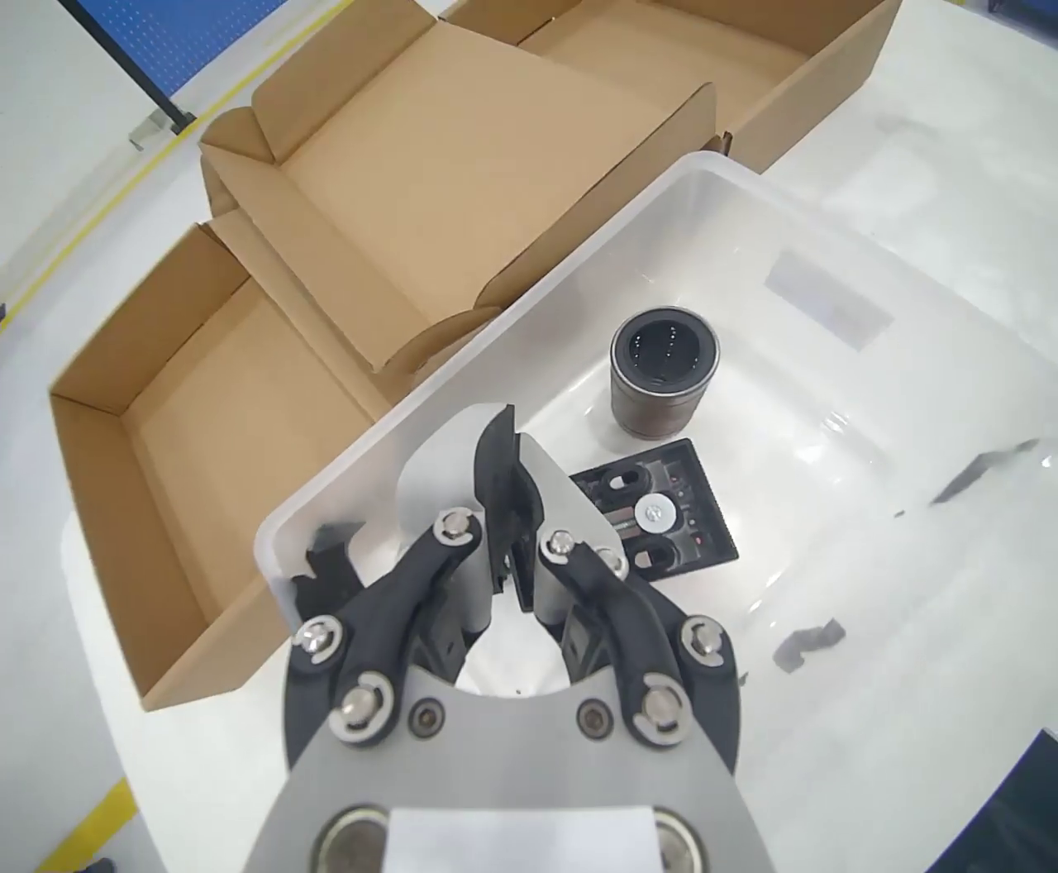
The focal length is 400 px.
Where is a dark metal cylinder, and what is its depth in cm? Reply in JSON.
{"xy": [666, 350], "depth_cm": 19.2}
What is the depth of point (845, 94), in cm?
27.9
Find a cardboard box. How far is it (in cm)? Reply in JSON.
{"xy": [618, 40], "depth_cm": 36.3}
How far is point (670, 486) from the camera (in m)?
0.186
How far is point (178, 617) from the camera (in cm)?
26.2
